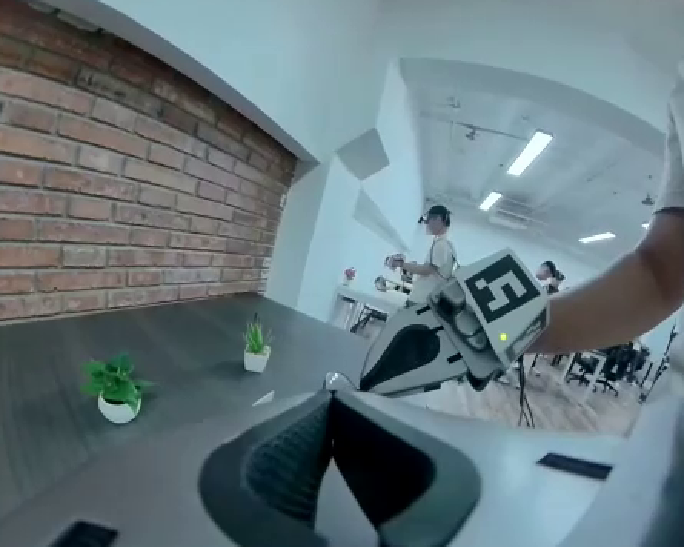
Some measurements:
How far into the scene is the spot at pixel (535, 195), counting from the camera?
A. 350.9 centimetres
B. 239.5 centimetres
A
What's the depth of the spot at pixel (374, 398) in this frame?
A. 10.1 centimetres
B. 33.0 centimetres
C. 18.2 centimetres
A
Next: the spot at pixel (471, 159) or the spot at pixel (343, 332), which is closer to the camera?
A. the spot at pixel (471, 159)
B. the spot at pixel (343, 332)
B
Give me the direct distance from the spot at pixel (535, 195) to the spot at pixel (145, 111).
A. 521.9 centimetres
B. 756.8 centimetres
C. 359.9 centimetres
A
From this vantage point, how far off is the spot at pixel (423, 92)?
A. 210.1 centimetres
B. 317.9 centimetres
A
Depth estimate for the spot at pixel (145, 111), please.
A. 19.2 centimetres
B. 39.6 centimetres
B
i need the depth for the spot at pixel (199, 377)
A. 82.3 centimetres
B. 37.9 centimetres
B
